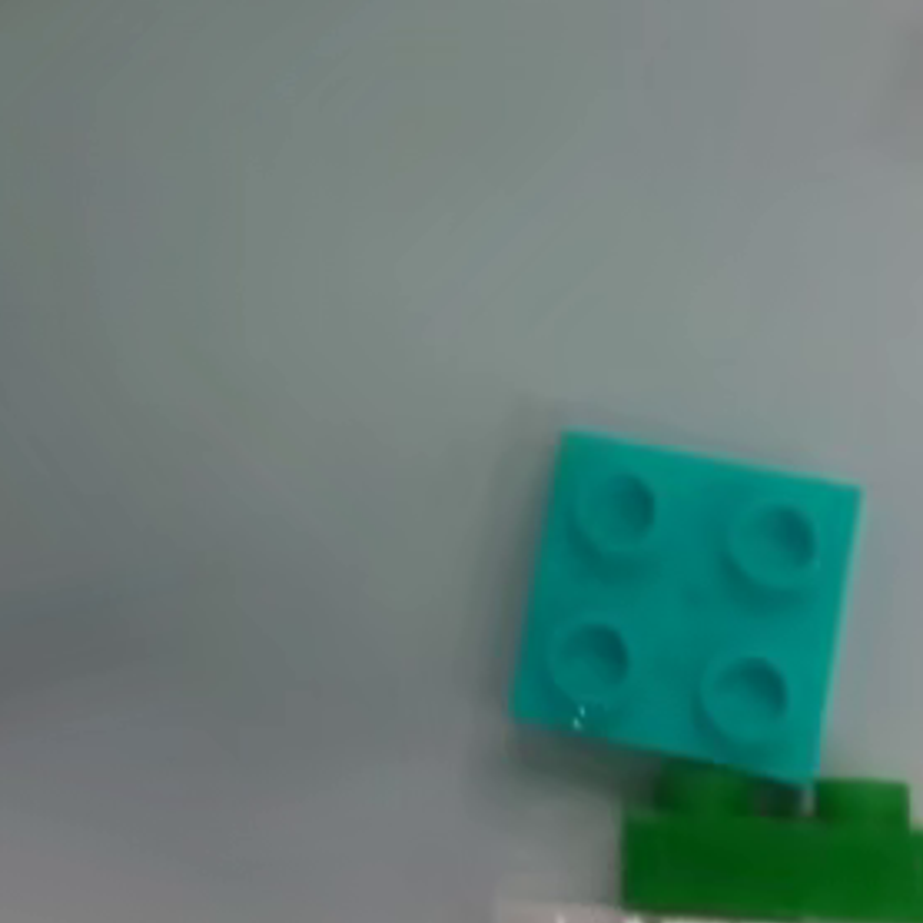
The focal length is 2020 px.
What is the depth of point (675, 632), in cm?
20.8
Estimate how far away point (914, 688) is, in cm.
21.0
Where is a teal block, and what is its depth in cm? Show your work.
Pixel: (688, 592)
Edge pixels: (536, 578), (836, 636)
Size in the image = sqrt((836 - 536)^2 + (636 - 578)^2) = 306 px
True size ≈ 3.0 cm
Distance = focal length * true size / size in the image = 2020 * 3.0 / 306 = 19.8 cm
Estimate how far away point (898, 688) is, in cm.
21.0
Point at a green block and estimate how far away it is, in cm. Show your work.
Pixel: (732, 848)
Edge pixels: (786, 918), (794, 792)
Size in the image = sqrt((794 - 786)^2 + (918 - 792)^2) = 126 px
True size ≈ 1.3 cm
Distance = focal length * true size / size in the image = 2020 * 1.3 / 126 = 20.8 cm
